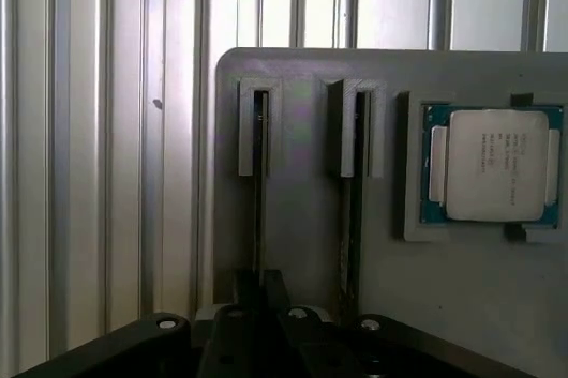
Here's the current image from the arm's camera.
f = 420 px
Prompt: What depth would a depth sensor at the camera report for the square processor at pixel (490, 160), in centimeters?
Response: 15.6 centimeters

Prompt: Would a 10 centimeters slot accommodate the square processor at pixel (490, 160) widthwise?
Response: yes

